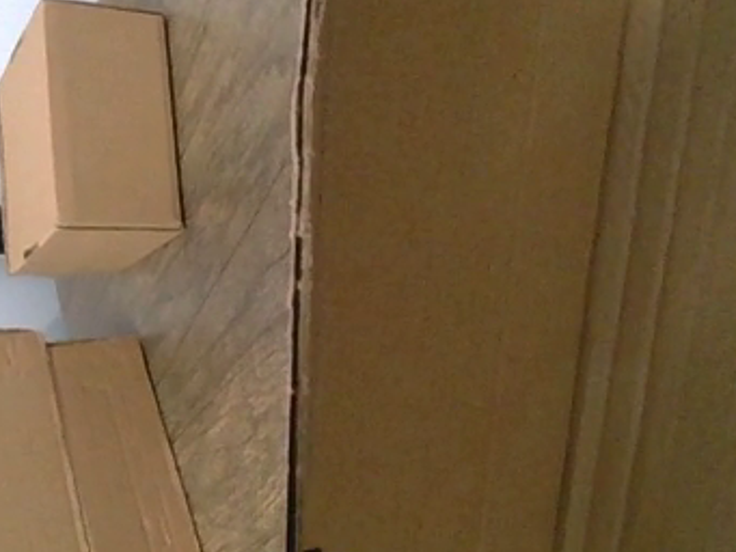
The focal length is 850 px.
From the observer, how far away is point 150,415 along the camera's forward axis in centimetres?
42.2

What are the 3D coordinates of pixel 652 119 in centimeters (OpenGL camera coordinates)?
(5.8, 3.2, -18.1)

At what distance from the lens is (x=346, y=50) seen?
0.399 feet

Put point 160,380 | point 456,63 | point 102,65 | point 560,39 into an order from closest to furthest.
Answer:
point 456,63, point 560,39, point 102,65, point 160,380

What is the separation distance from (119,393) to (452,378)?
0.31 meters

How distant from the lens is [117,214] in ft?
1.24

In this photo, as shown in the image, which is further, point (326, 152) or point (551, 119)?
point (551, 119)

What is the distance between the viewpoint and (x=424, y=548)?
0.15 meters

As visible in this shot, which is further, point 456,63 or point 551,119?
point 551,119

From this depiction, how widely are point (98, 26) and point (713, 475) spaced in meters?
0.33

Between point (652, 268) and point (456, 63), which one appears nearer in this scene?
point (456, 63)

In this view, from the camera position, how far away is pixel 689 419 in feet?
0.57

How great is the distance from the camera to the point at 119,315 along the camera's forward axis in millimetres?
477

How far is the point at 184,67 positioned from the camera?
40.0cm

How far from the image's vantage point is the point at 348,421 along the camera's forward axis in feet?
0.43

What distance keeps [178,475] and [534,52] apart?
0.31 metres

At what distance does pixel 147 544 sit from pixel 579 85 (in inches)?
11.74

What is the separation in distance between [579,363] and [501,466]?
3.4cm

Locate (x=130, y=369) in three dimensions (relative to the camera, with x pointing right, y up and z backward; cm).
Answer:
(-12.4, -4.9, -43.3)

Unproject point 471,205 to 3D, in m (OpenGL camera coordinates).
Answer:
(0.018, 0.012, -0.151)

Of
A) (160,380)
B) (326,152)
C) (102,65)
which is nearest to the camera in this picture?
(326,152)

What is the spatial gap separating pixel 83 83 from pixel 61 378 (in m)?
0.15

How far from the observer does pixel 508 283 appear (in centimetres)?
16.2
